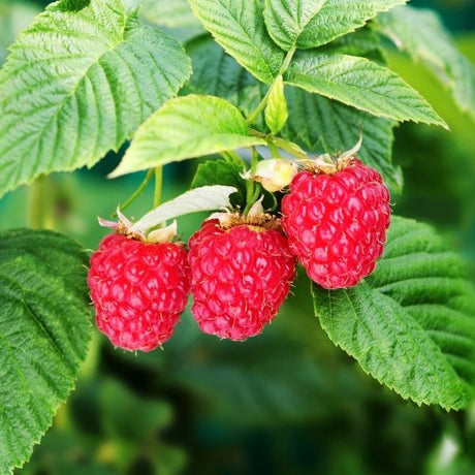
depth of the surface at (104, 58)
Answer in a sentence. I'd say 24.6 cm.
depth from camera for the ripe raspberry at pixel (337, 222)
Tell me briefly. 24.3 cm, roughly.
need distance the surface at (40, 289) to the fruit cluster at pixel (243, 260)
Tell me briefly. Best guess: 4.5 cm.
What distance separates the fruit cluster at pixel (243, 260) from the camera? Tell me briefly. Approximately 24.8 cm.
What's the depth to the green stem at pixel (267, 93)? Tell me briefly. 24.3 cm, roughly.
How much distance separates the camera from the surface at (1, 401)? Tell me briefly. Estimated at 24.9 cm.
